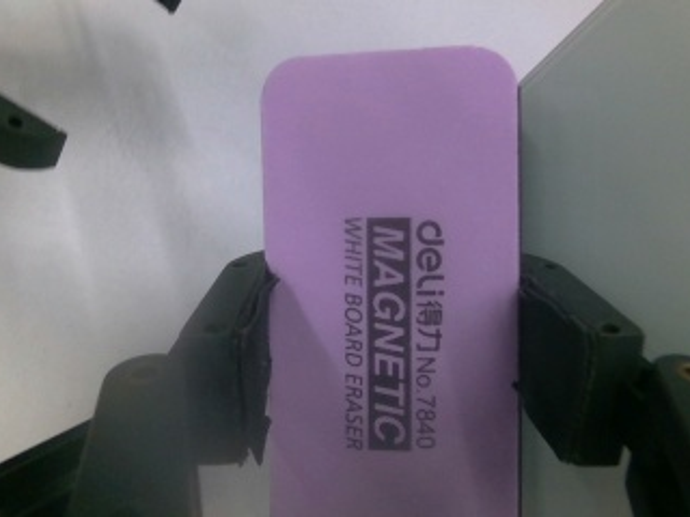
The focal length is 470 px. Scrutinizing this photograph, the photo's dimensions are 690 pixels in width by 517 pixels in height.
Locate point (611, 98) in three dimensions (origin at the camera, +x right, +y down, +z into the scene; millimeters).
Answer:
(48, -29, 84)

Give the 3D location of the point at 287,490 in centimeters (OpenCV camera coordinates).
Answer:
(-1.1, 4.5, 9.0)

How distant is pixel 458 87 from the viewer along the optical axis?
0.260 ft

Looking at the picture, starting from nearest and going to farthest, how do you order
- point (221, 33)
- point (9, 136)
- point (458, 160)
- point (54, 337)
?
1. point (458, 160)
2. point (9, 136)
3. point (54, 337)
4. point (221, 33)

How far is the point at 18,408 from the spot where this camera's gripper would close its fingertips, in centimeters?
14.1

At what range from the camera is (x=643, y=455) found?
64 mm

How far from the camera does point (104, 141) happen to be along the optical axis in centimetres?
21.5

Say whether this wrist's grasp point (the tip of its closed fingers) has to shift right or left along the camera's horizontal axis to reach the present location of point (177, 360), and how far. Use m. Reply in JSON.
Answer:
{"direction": "left", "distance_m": 0.033}

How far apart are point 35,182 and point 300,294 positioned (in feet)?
0.577

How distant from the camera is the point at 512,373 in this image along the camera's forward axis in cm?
8.3

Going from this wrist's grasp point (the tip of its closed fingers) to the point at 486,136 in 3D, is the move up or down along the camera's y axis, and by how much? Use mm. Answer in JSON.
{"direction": "up", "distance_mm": 27}

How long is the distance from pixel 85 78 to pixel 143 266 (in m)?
0.108

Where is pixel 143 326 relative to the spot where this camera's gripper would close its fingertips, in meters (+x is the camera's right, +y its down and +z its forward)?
(-0.088, 0.020, 0.070)

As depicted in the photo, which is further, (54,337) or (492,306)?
(54,337)

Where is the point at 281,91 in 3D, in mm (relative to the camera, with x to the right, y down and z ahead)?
(-11, -30, 83)

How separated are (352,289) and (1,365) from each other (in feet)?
0.510

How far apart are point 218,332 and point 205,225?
14.6 centimetres

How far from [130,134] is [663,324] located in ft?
0.721

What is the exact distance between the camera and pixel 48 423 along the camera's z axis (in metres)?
0.163

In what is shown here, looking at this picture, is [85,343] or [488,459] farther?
[85,343]

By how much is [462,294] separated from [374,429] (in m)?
0.029

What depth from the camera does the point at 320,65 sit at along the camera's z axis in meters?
0.082

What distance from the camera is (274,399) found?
8.8cm

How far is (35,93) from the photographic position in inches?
8.67

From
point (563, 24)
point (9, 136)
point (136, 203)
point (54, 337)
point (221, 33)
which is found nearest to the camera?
point (9, 136)

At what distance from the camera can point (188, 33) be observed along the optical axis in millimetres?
253
